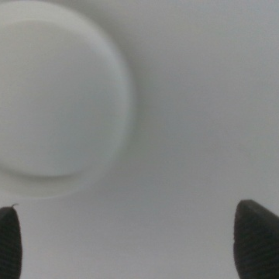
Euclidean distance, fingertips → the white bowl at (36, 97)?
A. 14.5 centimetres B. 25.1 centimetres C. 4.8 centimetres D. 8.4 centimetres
B
